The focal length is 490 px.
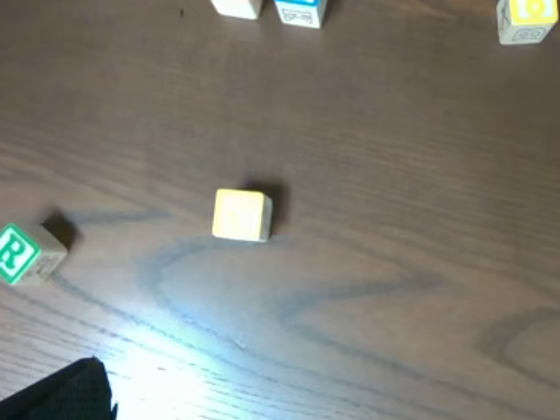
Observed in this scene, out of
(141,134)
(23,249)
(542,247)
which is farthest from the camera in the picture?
(141,134)

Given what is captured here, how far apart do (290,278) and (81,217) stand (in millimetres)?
155

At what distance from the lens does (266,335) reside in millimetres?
332

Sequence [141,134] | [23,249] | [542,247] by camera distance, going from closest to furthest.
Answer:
1. [542,247]
2. [23,249]
3. [141,134]

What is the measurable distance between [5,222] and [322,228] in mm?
226

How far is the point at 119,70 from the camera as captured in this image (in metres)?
0.373

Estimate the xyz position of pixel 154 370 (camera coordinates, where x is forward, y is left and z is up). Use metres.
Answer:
(0.343, 0.083, -0.109)

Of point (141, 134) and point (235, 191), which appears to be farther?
point (141, 134)

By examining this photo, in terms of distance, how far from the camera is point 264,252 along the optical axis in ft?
1.112

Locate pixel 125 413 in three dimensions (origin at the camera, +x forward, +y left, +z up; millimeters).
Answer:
(343, 103, -137)

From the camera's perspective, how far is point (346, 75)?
1.126 ft

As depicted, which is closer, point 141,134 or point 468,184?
point 468,184

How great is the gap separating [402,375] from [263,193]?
14.9 centimetres

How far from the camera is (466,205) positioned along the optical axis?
0.318 m

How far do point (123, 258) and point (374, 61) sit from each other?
0.728 feet

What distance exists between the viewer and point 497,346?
0.999ft

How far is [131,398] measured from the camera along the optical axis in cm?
34.4

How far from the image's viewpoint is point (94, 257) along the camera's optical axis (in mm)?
360

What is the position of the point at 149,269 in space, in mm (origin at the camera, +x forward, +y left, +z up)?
(352, 88, -41)

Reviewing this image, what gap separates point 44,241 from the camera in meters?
0.348

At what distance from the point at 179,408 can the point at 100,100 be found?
0.732 feet

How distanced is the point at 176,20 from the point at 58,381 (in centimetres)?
33.0

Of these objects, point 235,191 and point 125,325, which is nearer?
point 235,191
